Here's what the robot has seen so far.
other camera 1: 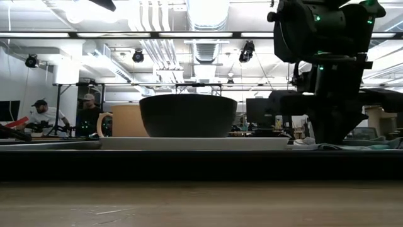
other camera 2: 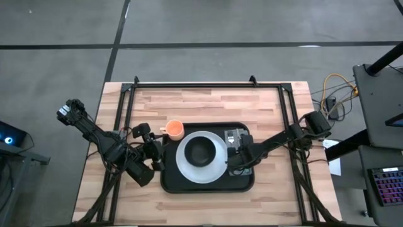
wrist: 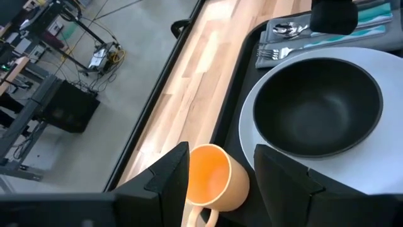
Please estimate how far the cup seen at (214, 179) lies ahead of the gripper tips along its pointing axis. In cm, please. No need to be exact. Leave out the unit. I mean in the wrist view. 19
